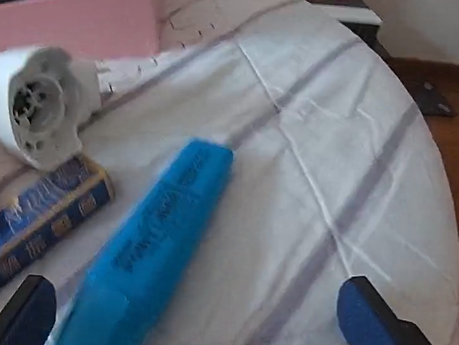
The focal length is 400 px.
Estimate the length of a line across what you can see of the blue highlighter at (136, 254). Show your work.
True size ≈ 2.5 cm
Opposite edges: (112, 238), (178, 282)
Size in the image = √((178 - 112)² + (282 - 238)²) = 79 px
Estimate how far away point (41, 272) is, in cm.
12.9
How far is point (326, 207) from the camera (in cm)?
14.7
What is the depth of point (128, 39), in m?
0.228
